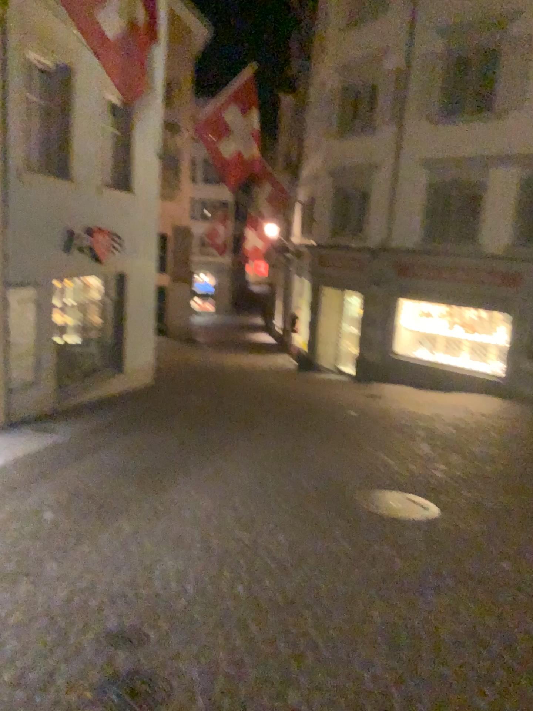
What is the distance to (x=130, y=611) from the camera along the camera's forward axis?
10.2ft

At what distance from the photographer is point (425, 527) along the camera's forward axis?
462 cm

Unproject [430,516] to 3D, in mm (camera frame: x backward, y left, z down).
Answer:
(-4855, -1345, 1378)

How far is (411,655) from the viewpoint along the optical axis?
285 cm

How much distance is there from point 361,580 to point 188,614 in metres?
1.14

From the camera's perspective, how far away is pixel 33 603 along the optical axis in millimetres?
3131

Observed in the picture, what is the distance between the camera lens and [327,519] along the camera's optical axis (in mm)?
4656

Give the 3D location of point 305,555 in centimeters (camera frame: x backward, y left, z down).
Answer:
(-399, -27, 139)

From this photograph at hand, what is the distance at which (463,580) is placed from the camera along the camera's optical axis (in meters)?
3.77

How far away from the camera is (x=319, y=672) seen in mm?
2664

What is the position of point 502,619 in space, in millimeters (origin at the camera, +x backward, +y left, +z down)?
(-3281, -1307, 1497)

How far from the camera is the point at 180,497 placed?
494 cm

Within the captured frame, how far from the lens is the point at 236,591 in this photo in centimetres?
341

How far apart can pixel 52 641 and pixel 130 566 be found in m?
0.90
